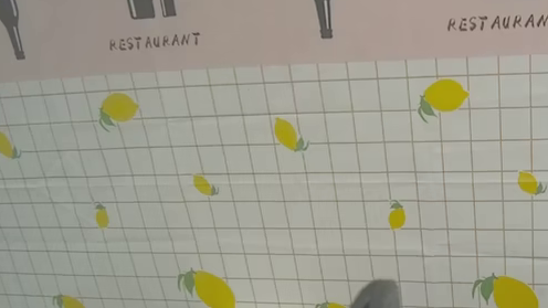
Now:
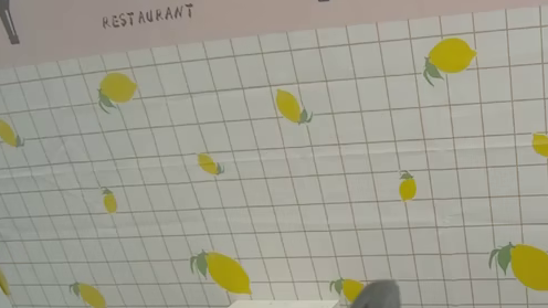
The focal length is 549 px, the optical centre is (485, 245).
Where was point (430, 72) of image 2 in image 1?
[424, 109]
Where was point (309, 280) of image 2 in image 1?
[295, 302]
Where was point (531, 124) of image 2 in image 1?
[518, 162]
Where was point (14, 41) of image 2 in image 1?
[20, 56]
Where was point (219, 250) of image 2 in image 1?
[207, 269]
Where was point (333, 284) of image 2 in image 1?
[318, 307]
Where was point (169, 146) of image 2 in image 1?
[166, 166]
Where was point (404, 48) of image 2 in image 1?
[401, 85]
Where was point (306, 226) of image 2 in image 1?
[295, 250]
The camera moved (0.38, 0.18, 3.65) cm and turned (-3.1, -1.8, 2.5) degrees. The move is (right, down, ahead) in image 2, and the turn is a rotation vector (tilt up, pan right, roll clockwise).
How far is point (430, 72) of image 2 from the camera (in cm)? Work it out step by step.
In image 1: (424, 109)
Lens distortion: small
Corrected for the turn = (424, 109) rotated by (3.1, 1.8, -2.5) degrees = (434, 80)
Shift in y = 80 - 72 = 8 px, too small to triangulate
Depth ~ 85.2 cm
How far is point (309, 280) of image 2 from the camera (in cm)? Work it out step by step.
In image 1: (295, 302)
Lens distortion: small
Corrected for the turn = (295, 302) rotated by (3.1, 1.8, -2.5) degrees = (317, 279)
Shift in x = 317 - 309 = 8 px, too small to triangulate
Depth ~ 103.5 cm
